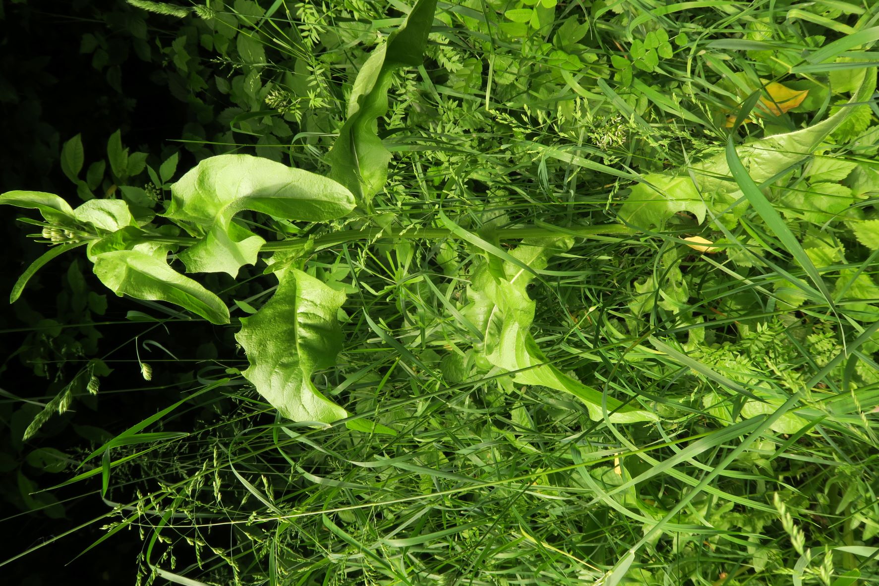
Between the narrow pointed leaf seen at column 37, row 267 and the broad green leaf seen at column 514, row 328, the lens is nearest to the narrow pointed leaf.
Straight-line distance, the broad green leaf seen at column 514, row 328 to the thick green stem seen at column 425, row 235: 9.3cm.
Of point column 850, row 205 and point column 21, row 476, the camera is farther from point column 21, row 476.
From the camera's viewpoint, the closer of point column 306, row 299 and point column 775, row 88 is point column 306, row 299.
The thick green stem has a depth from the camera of 54.5cm.
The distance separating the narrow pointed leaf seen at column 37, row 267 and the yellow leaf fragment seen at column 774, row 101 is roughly 53.5cm.
